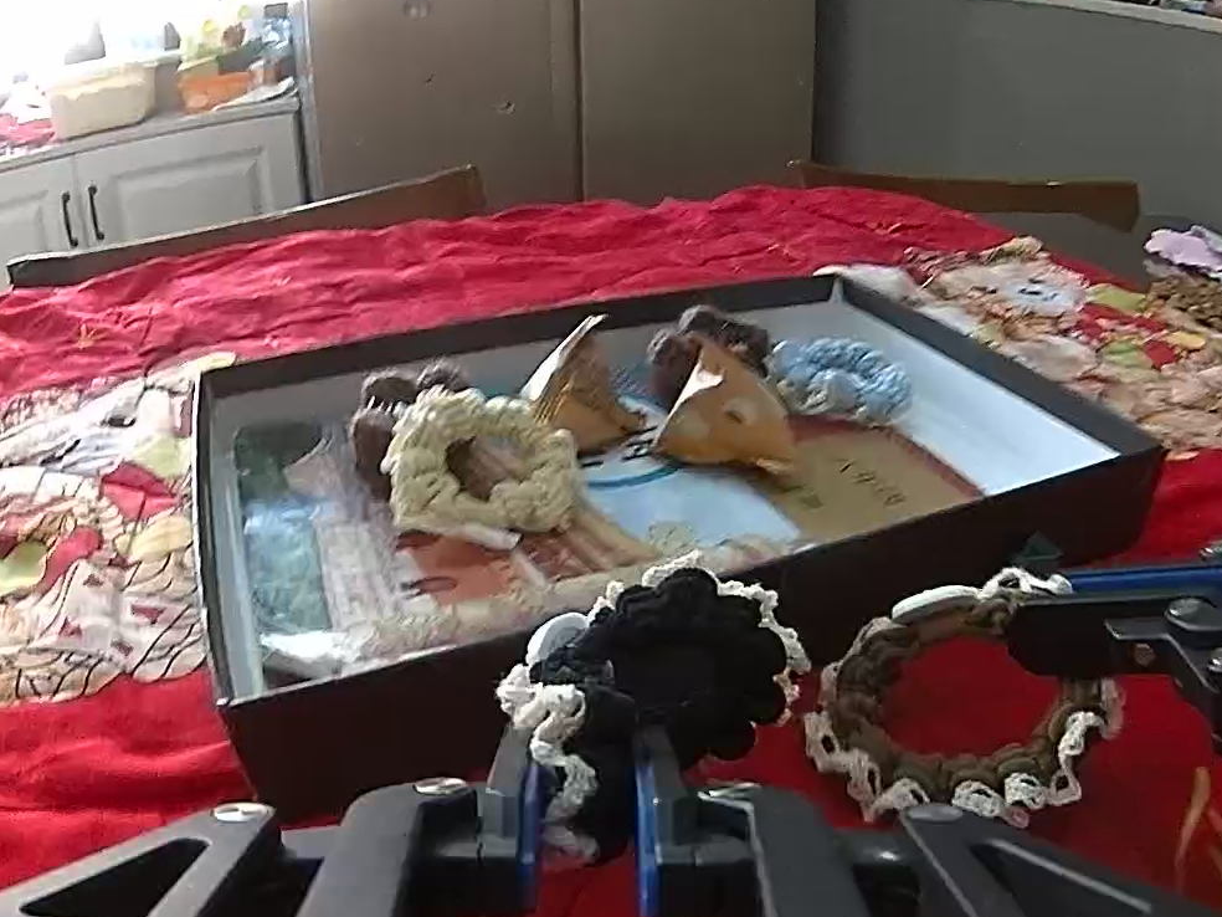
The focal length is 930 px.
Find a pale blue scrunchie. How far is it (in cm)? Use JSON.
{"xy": [819, 374], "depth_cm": 37.5}
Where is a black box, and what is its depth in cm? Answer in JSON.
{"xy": [1074, 476], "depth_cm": 27.1}
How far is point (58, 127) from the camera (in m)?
1.546
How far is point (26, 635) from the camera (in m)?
0.271
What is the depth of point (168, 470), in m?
0.369
